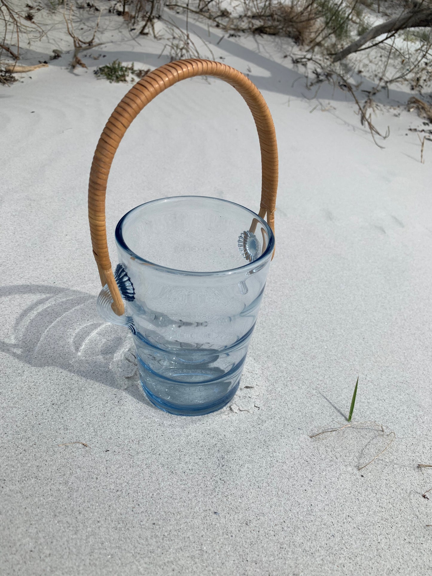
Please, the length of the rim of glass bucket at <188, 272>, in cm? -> around 12.2 centimeters
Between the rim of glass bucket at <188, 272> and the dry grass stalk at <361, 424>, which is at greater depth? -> The dry grass stalk is farther.
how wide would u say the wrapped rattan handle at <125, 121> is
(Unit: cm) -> About 15.3 centimeters.
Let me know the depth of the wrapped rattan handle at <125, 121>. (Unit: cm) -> Looks like 46.8 centimeters.
